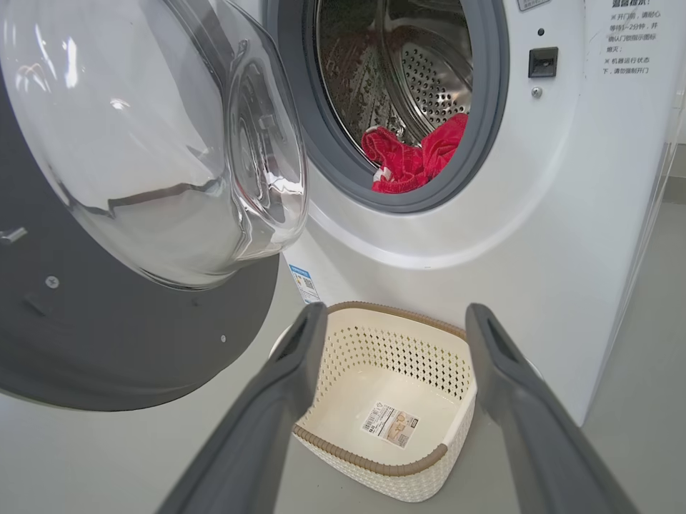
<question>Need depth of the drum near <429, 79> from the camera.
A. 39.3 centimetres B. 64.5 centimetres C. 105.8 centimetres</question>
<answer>B.</answer>
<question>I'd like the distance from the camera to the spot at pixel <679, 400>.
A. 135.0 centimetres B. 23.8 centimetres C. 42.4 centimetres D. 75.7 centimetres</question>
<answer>C.</answer>
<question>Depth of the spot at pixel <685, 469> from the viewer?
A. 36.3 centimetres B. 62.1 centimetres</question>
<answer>A.</answer>
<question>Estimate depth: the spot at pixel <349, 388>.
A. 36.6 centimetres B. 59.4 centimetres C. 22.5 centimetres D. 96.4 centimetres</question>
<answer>B.</answer>
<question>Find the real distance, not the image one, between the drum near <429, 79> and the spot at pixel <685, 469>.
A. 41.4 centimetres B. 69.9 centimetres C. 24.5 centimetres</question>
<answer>B.</answer>
